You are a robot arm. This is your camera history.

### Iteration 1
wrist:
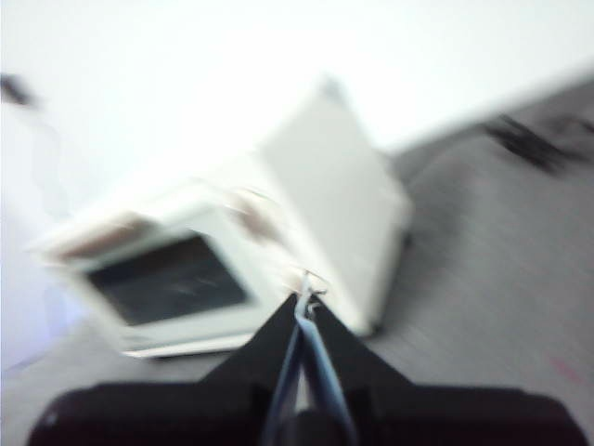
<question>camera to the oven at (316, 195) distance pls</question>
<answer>13.3 in</answer>
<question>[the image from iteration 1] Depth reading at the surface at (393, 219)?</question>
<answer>17.6 in</answer>

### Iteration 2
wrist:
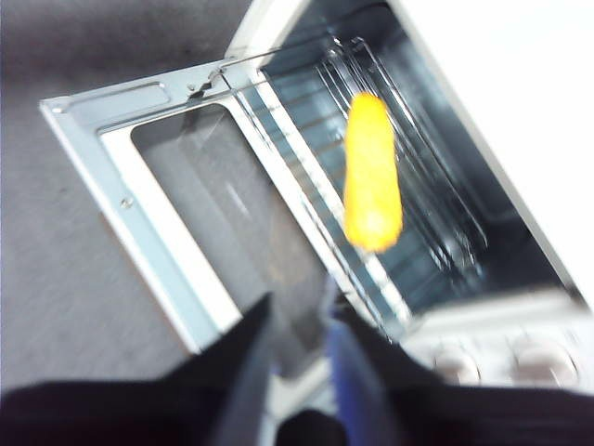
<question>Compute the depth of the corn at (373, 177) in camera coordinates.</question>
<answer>11.9 in</answer>
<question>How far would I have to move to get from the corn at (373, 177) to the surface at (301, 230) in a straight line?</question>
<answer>4.6 in</answer>

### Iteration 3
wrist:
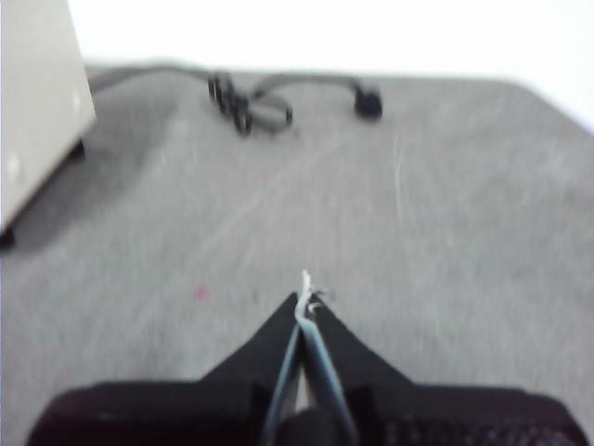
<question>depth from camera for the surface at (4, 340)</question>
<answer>9.6 in</answer>
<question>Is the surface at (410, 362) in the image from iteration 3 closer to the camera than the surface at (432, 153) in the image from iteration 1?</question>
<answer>yes</answer>

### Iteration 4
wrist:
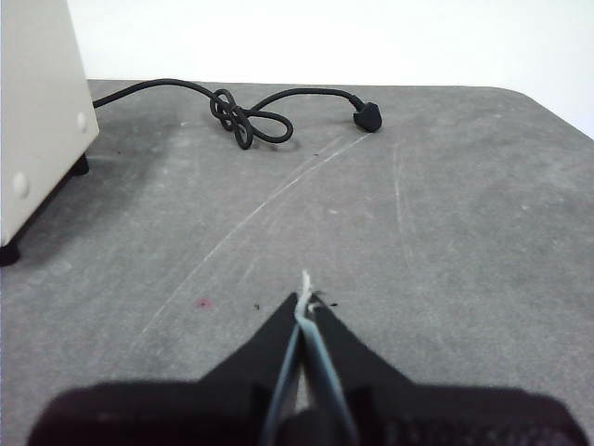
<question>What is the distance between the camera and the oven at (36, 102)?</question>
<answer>12.4 in</answer>
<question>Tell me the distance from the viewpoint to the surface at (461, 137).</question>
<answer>21.9 in</answer>
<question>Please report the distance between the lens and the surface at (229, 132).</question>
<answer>21.3 in</answer>
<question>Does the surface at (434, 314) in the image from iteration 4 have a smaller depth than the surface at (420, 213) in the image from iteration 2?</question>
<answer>yes</answer>
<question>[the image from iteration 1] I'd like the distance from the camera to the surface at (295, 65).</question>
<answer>30.4 in</answer>
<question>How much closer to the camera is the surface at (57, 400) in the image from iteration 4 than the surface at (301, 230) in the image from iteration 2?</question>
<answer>13.5 in</answer>
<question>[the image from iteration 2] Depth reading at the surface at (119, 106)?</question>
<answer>11.6 in</answer>
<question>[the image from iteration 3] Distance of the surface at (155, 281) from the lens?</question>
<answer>11.5 in</answer>
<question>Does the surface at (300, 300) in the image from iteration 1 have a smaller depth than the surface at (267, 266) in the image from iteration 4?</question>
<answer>yes</answer>
